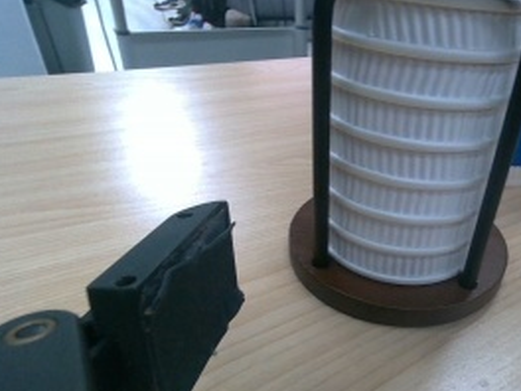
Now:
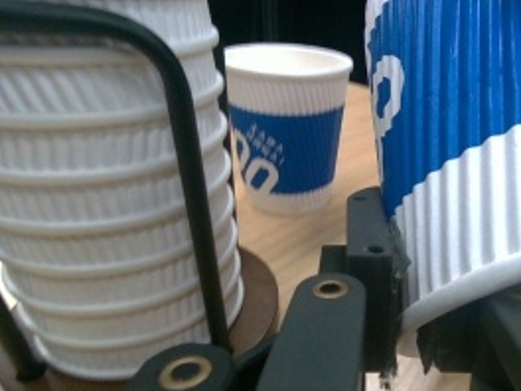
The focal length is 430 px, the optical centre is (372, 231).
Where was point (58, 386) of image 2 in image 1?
[343, 275]
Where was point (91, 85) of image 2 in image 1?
[472, 28]
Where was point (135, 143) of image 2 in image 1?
[480, 81]
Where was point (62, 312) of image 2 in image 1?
[371, 214]
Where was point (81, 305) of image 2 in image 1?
[388, 211]
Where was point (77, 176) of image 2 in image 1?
[434, 102]
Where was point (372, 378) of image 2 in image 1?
out of view
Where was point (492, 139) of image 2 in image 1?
out of view
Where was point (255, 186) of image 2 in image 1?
hidden
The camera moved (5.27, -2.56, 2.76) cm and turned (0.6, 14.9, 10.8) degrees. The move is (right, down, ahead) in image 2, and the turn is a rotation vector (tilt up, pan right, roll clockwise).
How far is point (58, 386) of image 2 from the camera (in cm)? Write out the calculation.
Match in image 1: (343, 275)
Lens distortion: small
Without the rotation = (343, 275) rotated by (-0.6, -14.9, -10.8) degrees = (237, 298)
Shift in x = 237 − 58 = 179 px
Pixels from centre = 237 − 372 = -135 px
Depth = (focal length × move right − pixels from centre × move ahead) / shift = (430 × 5.27 − (-135) × 2.76) / 179 = (2266.1 − (-372.6)) / 179 = 2638.7 / 179 = 14.7 cm
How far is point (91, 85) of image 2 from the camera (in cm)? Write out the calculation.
Match in image 1: (472, 28)
Lens distortion: small
Without the rotation = (472, 28) rotated by (-0.6, -14.9, -10.8) degrees = (321, 32)
Shift in x = 321 − 91 = 230 px
Pixels from centre = 321 − 372 = -51 px
Depth = (focal length × move right − pixels from centre × move ahead) / shift = (430 × 5.27 − (-51) × 2.76) / 230 = (2266.1 − (-140.76)) / 230 = 2406.86 / 230 = 10.5 cm
